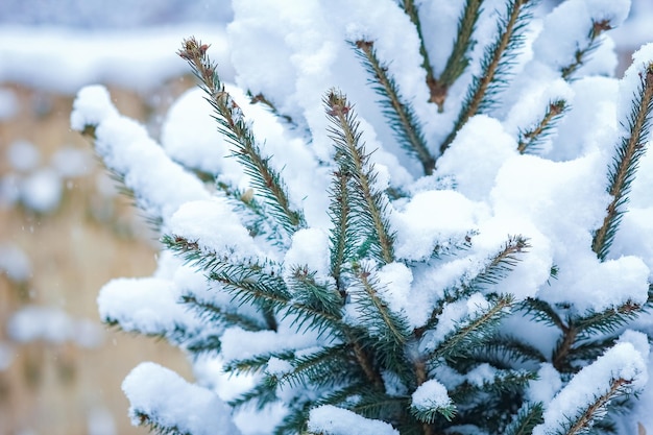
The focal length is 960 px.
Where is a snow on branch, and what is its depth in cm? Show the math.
Position in the image: (135, 155)
Edge pixels: (77, 94), (180, 204)
Size in the image = √((180 - 77)² + (204 - 94)²) = 151 px
Real size ≈ 12.7 cm
Distance from the camera = focal length · real size / size in the image = 960 · 12.7 / 151 = 80.7 cm
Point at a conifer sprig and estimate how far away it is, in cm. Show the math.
Position in the image: (241, 138)
Edge pixels: (187, 40), (293, 232)
Size in the image = √((293 - 187)² + (232 - 40)²) = 219 px
Real size ≈ 14.5 cm
Distance from the camera = focal length · real size / size in the image = 960 · 14.5 / 219 = 63.6 cm
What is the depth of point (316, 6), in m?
0.758
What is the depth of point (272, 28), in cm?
76.0
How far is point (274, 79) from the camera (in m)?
0.752
